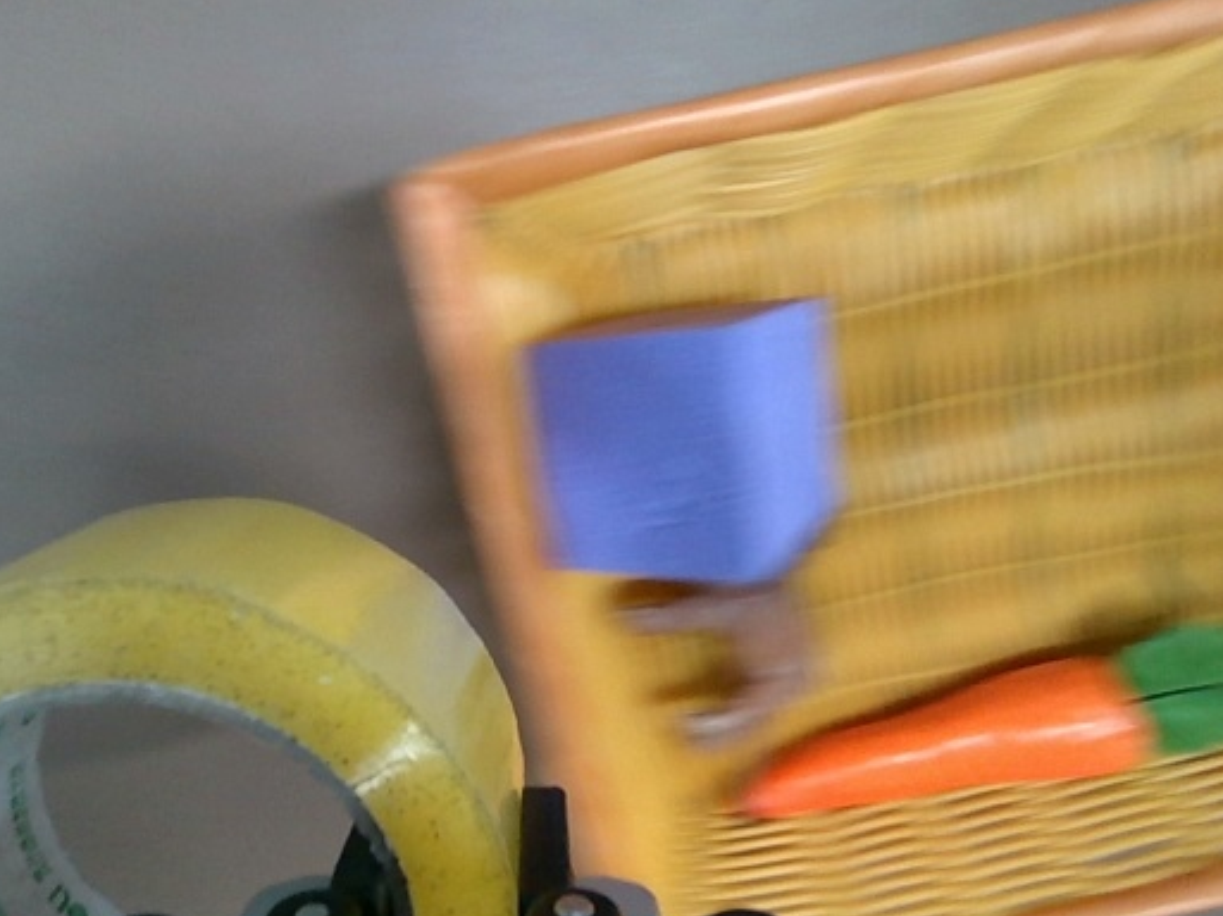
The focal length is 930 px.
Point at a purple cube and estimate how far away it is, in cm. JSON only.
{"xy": [687, 437], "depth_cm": 22.0}
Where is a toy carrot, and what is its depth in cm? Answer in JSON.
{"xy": [976, 733], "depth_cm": 32.7}
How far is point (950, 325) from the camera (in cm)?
29.9
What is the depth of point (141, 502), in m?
0.298
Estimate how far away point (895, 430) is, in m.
0.310
